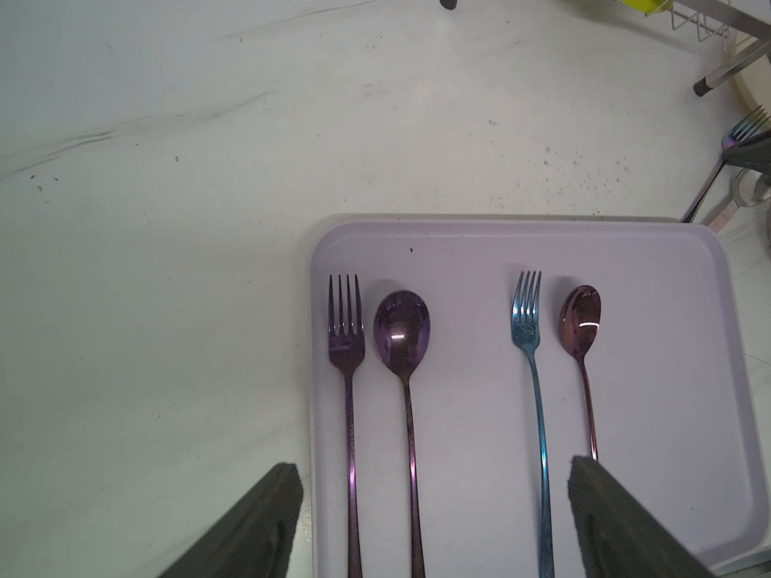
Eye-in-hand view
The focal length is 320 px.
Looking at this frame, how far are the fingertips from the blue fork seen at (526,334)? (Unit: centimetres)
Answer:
Approx. 18.4 centimetres.
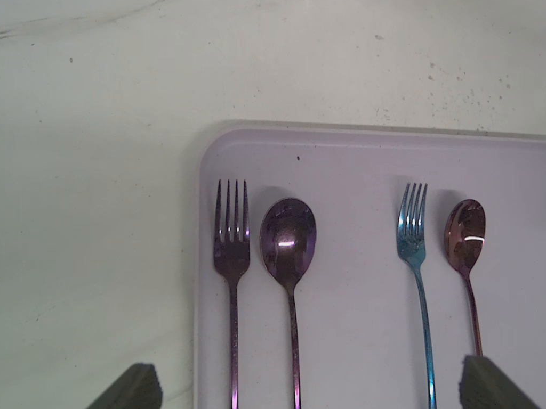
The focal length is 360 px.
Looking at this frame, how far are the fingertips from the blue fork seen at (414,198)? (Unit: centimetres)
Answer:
Approx. 22.1 centimetres.
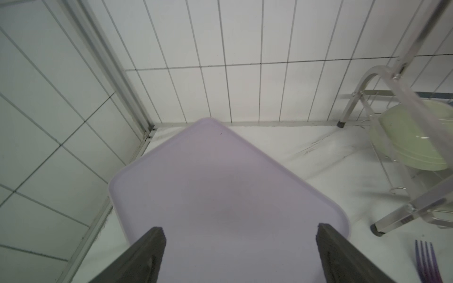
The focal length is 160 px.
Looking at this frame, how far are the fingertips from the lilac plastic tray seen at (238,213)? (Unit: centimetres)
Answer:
Approx. 18.2 centimetres.
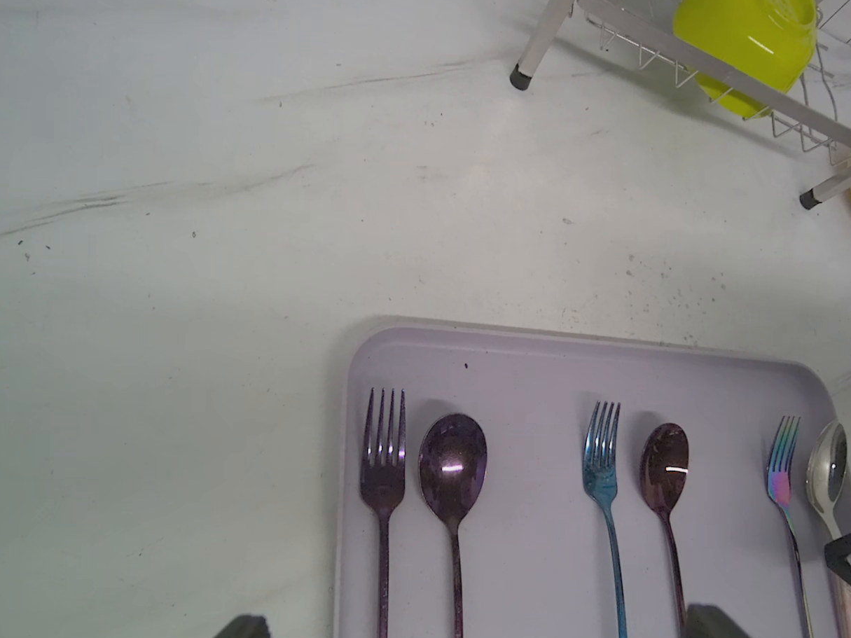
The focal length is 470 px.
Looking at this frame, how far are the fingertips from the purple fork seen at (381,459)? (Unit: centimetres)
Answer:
Approx. 15.8 centimetres.
